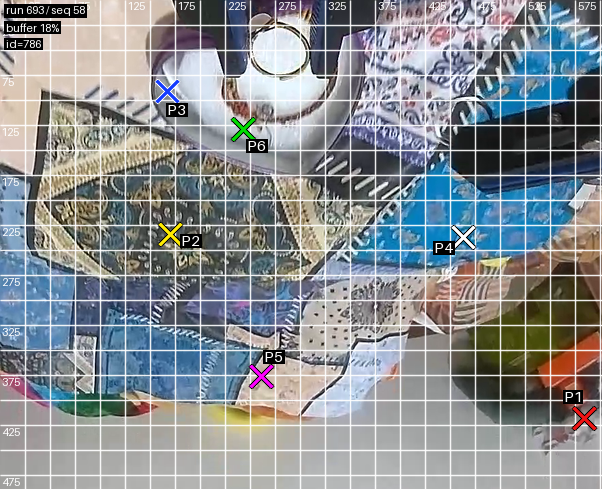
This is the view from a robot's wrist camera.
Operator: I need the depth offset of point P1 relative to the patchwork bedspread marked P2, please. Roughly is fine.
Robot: 1.06 m
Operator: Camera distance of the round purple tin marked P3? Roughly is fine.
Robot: 0.18 m
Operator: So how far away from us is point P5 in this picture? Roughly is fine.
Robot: 0.71 m
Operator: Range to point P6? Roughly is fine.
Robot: 0.21 m
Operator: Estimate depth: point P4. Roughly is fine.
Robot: 0.37 m
